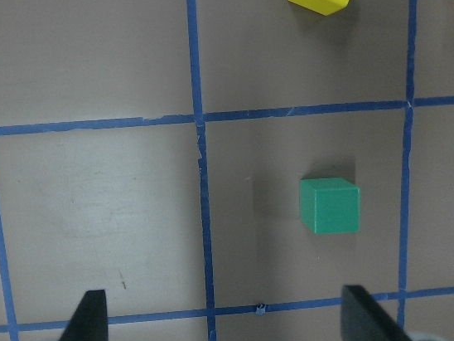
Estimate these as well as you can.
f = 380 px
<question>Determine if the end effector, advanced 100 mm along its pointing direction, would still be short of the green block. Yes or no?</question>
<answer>yes</answer>
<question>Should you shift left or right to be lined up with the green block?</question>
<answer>right</answer>
